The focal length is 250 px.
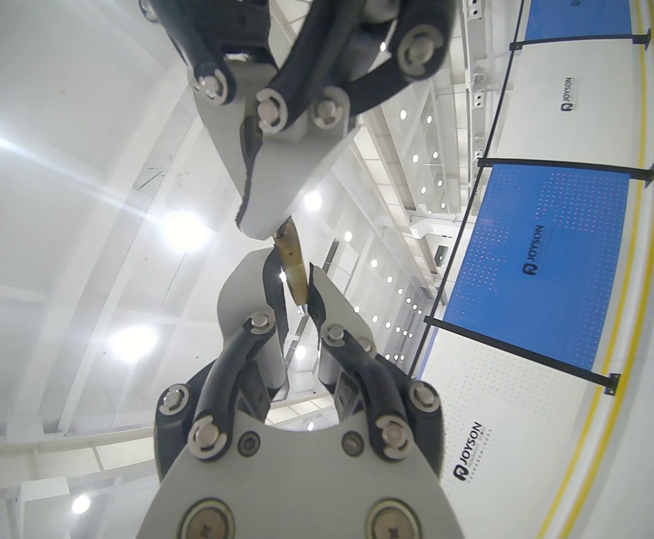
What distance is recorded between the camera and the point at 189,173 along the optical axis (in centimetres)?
291.7

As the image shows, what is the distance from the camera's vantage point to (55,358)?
2282mm

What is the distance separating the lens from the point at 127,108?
2412 mm

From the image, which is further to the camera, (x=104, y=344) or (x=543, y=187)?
(x=104, y=344)

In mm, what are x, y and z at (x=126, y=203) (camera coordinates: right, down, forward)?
(-1910, -726, 2491)

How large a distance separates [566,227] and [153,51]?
3.899 m

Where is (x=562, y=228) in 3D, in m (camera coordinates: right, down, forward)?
(1.461, -0.251, 1.315)

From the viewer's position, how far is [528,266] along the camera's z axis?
134.8 cm

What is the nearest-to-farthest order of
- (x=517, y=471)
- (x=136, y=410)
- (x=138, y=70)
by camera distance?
(x=517, y=471)
(x=138, y=70)
(x=136, y=410)

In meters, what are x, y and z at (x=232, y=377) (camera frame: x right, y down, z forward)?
(-0.024, 0.033, 0.075)

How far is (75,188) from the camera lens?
222.4cm

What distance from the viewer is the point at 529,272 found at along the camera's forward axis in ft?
4.396

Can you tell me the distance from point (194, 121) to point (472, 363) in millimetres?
3603

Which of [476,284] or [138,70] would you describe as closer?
[476,284]

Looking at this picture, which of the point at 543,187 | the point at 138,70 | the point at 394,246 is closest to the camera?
the point at 543,187

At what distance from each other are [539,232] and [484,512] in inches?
59.04

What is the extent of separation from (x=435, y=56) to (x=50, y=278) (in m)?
3.422

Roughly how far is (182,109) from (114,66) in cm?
72.9

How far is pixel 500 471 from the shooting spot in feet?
3.518

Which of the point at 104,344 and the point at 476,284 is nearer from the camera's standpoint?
the point at 476,284

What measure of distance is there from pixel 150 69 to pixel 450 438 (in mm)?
4121

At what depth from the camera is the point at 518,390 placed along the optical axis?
1.191m

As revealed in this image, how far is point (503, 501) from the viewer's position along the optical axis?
1015 mm
